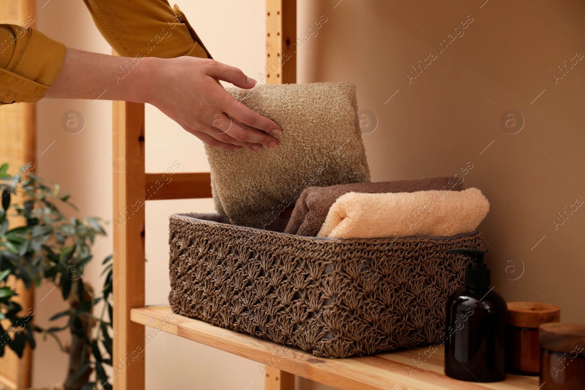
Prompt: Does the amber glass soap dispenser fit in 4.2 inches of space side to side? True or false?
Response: True

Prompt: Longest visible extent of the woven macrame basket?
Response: Best guess, 15.1 inches.

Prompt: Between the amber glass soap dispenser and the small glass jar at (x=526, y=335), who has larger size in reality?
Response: Looks like the amber glass soap dispenser.

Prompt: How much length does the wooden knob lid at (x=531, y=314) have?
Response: around 2.6 inches

